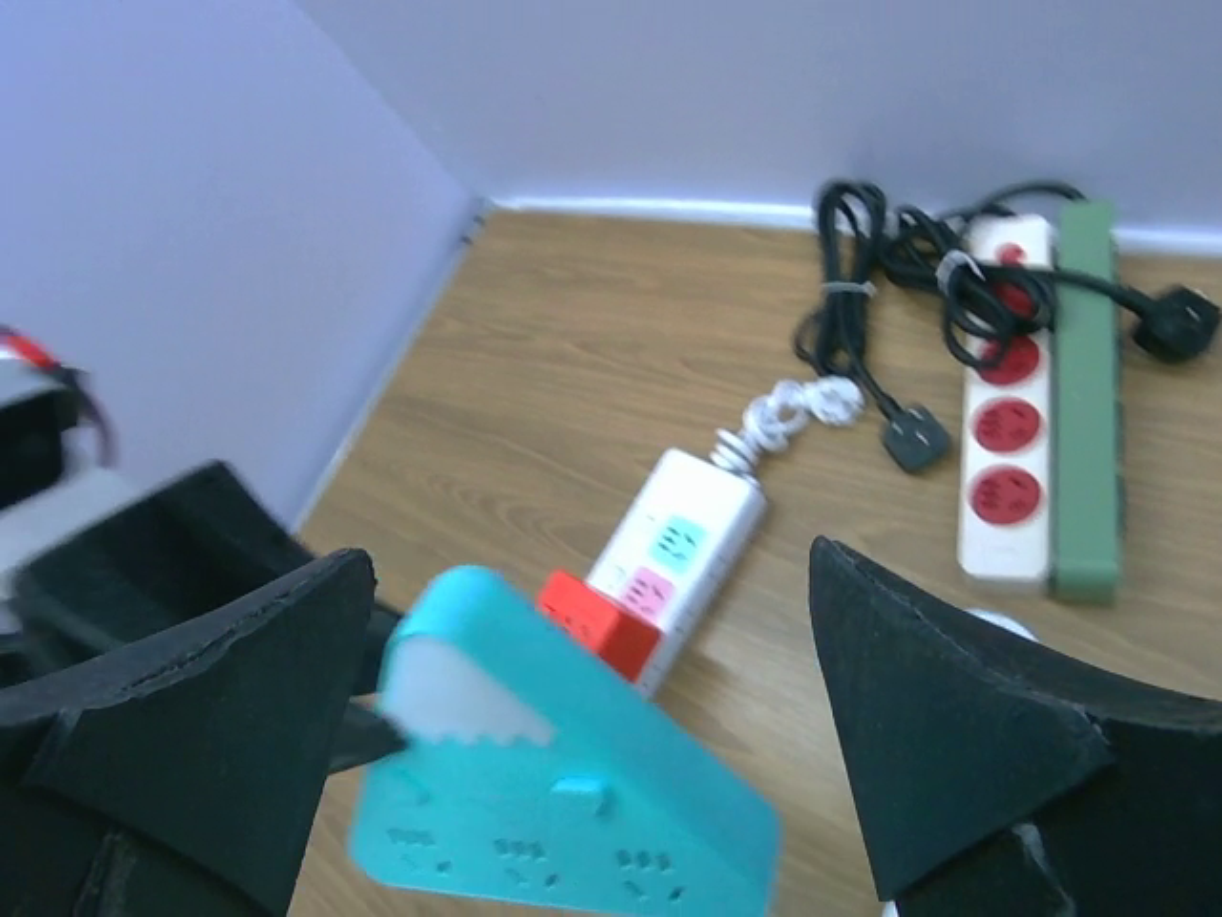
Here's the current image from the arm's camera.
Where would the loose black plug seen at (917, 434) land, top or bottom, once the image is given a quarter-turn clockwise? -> bottom
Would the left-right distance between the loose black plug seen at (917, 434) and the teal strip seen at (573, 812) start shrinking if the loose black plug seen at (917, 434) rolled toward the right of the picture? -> no
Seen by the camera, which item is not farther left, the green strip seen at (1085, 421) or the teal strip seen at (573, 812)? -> the green strip
